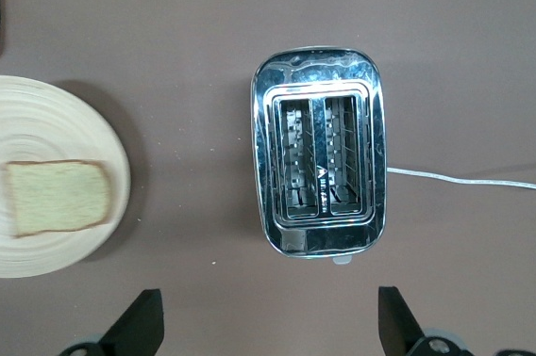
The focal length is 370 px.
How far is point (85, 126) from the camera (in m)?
0.560
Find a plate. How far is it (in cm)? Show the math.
Location: (41, 122)
Opposite edges: (60, 89), (60, 267)
Apparent size = 267 - 89 = 178 px
Physical size ~ 28.7 cm
Depth = focal length * physical size / apparent size = 370 * 28.7 / 178 = 59.7 cm
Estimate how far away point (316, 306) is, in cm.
63.8
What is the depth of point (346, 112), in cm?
49.5
